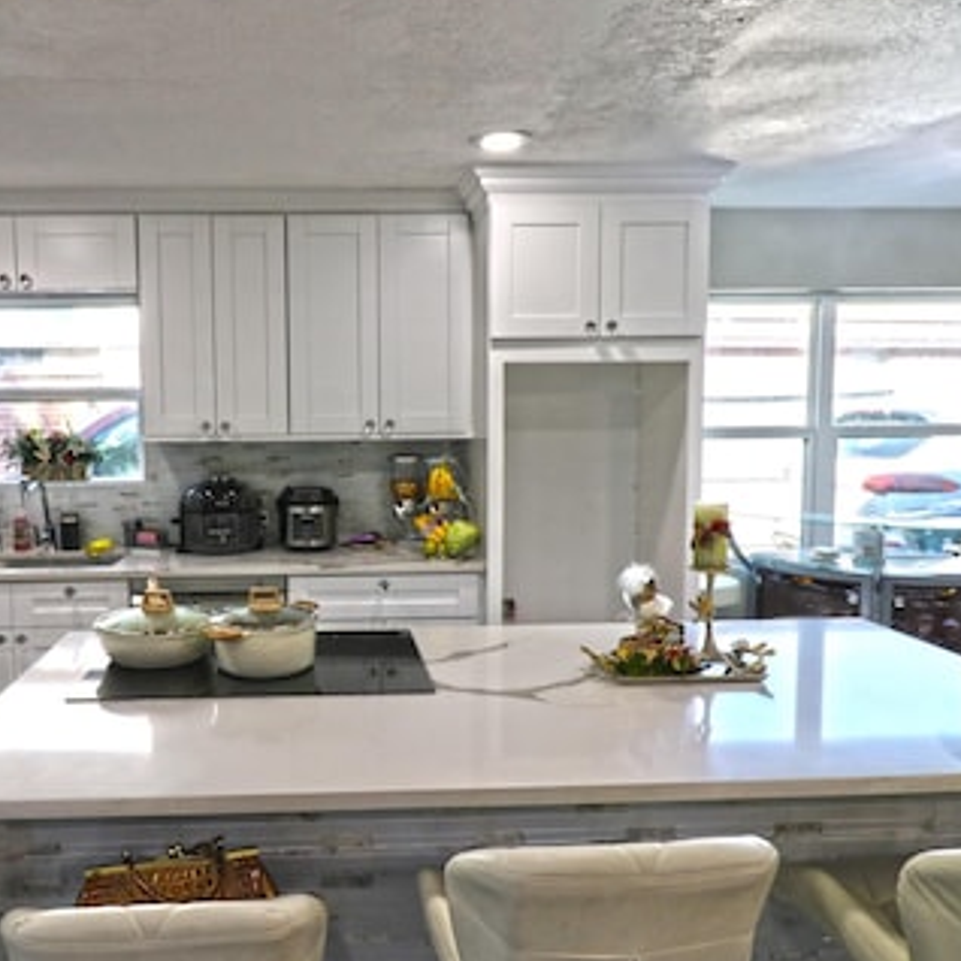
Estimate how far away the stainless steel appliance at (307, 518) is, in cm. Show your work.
Edge pixels: (307, 484), (307, 551)
Actual span ≈ 28.7 cm
Span in pixels = 551 − 484 = 67 px
Focal length ≈ 920 px
Distance = focal length × actual span / span in pixels = 920 × 28.7 / 67 = 394.1 cm
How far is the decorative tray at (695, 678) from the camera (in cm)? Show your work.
Edge pixels: (591, 673), (767, 673)
Actual span ≈ 38.4 cm
Span in pixels = 767 − 591 = 176 px
Distance = focal length × actual span / span in pixels = 920 × 38.4 / 176 = 200.7 cm
